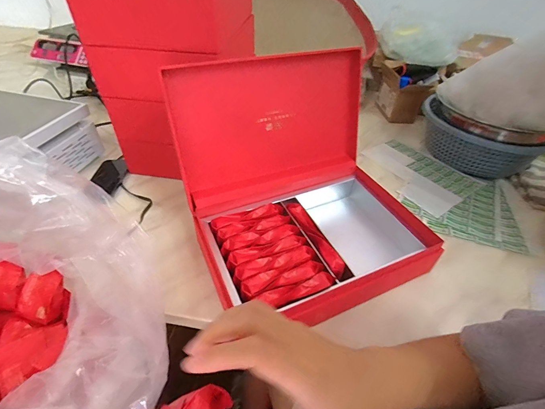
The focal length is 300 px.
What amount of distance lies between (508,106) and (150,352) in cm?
96.9

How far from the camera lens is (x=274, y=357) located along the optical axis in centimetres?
18.7

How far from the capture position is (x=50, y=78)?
99.4 cm

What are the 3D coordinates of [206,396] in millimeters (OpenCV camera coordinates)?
(-46, 135, 208)

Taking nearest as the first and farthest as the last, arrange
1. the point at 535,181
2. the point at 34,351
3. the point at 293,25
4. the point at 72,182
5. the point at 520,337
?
the point at 520,337 < the point at 72,182 < the point at 34,351 < the point at 535,181 < the point at 293,25

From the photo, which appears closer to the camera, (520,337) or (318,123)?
(520,337)

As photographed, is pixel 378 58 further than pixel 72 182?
Yes

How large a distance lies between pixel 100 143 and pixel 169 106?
0.38 m

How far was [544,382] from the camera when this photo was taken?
23.4 centimetres

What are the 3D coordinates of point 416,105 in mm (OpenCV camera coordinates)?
(460, -317, 944)

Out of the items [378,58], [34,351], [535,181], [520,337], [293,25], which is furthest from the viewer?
[293,25]

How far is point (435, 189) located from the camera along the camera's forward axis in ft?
2.35

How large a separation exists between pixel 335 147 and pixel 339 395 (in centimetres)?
50.5

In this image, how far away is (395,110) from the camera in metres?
0.97

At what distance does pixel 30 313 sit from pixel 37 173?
0.26 meters

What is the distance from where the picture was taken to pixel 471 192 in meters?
0.71

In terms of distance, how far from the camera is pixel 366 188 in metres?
0.63

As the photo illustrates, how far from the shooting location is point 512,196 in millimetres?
716

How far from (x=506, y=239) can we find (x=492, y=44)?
119.6 cm

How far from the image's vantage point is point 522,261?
571 millimetres

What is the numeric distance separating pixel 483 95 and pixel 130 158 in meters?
0.89

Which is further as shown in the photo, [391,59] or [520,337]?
[391,59]

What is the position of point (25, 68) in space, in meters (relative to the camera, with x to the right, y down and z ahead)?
(-1.039, -0.572, 1.248)
